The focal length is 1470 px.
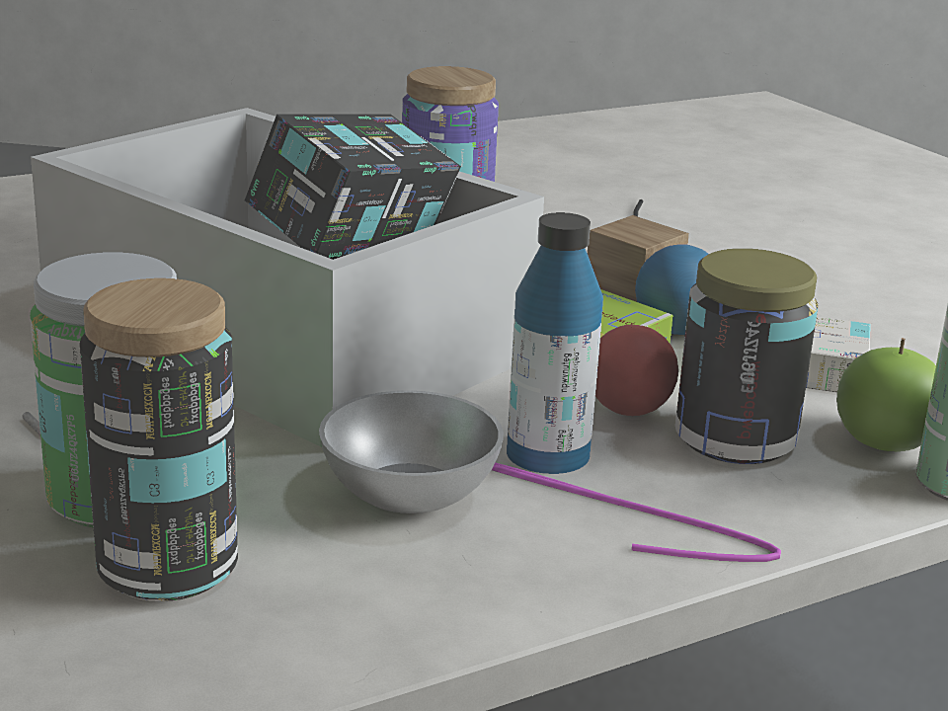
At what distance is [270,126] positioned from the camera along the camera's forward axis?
1.14m

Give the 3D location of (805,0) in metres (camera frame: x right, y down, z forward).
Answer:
(0.762, -0.817, 3.385)

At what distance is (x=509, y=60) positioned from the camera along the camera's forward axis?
3.54 m

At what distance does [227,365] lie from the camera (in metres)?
0.72

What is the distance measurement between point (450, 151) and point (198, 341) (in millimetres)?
478

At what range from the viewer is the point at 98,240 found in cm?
100.5

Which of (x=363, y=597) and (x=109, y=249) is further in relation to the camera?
(x=109, y=249)

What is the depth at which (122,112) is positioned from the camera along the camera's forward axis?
147.12 inches

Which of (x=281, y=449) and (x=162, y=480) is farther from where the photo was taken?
(x=281, y=449)

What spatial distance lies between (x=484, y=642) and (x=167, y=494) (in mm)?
173

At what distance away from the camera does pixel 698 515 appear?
2.803 ft

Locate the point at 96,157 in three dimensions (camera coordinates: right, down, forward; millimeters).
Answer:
(-271, -142, 1058)

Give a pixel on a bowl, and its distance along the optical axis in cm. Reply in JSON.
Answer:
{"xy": [411, 447], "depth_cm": 89.2}

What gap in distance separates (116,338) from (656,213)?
2.453 ft

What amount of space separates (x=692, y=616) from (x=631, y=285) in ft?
1.28

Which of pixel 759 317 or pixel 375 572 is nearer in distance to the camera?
pixel 375 572

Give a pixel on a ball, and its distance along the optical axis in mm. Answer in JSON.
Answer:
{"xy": [635, 370], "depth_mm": 933}

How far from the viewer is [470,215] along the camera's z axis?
0.95 metres

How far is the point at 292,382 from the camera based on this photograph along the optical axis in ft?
2.99
